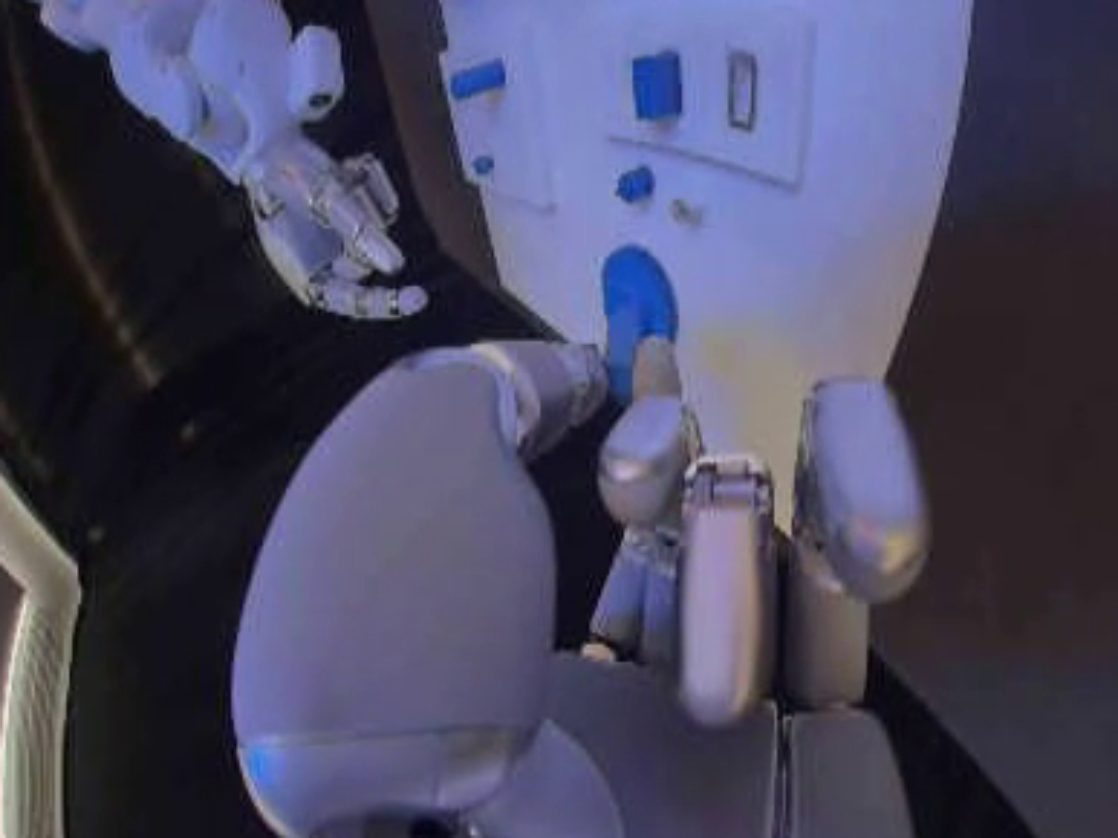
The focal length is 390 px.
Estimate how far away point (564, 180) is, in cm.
24.9
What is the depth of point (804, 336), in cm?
15.8
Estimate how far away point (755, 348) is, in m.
0.186
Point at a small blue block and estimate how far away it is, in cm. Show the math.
Location: (657, 82)
Edges: (657, 56), (657, 119)
Span in pixels = 119 - 56 = 63 px
Actual span: about 2.2 cm
Depth = focal length * actual span / span in pixels = 390 * 2.2 / 63 = 13.6 cm
